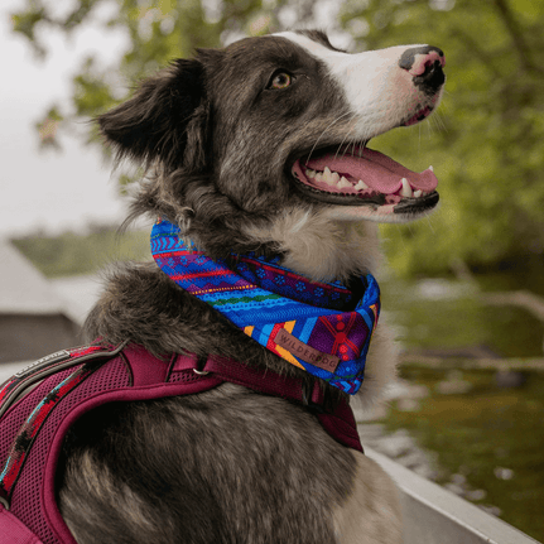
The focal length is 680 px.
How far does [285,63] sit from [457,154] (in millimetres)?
5810

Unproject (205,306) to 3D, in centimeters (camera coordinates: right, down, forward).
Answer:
(-16, 8, 168)

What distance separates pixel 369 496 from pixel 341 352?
0.34 meters

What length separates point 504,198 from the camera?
8694mm

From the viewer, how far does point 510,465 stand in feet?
14.1

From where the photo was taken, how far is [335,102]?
1.87 meters

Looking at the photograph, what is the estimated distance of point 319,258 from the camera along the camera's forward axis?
1.84 m

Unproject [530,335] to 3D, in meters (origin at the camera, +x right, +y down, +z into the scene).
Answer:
(3.51, 0.86, 9.08)

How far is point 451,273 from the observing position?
777 inches

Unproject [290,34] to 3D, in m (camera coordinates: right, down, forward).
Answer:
(0.06, -0.72, 2.06)

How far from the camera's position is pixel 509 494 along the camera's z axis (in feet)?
12.6

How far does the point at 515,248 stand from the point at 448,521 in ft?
61.6

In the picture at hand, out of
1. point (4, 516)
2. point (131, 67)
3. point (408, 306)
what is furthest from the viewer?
point (408, 306)

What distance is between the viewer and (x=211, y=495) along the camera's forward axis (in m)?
1.50

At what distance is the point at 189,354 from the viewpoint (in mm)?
1581

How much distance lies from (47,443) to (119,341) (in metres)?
0.30

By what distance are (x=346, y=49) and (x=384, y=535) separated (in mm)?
1556

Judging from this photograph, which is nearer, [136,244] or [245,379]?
[245,379]

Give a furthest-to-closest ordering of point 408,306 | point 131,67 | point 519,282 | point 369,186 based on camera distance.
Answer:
point 519,282 → point 408,306 → point 131,67 → point 369,186

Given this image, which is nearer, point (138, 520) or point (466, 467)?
point (138, 520)

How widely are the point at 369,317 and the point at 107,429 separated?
674mm

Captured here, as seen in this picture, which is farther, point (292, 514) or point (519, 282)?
point (519, 282)

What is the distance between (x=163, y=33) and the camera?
4949 millimetres
